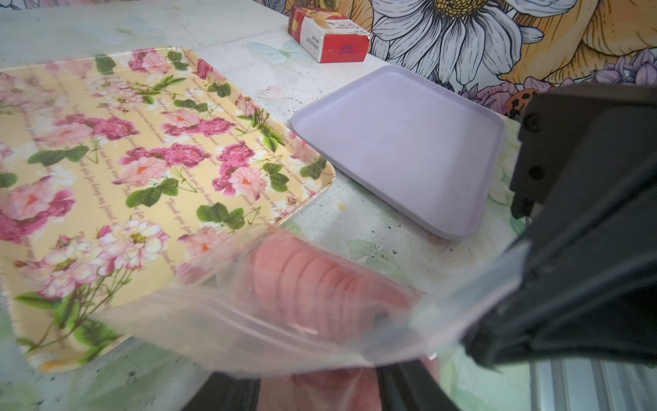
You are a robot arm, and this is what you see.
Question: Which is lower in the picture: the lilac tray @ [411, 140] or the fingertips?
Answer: The fingertips

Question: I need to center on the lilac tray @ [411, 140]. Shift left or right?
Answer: Right

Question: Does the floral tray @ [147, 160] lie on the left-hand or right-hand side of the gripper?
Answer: Left

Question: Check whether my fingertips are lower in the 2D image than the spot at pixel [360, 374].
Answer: No

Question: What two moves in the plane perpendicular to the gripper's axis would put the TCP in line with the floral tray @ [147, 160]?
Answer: 15.1 cm left; 2.5 cm up

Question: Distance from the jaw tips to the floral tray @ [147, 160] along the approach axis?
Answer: 13.0 cm

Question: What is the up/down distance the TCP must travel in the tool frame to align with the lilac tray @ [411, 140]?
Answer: 1.5 cm up

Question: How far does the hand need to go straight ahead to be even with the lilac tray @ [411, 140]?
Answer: 24.2 cm

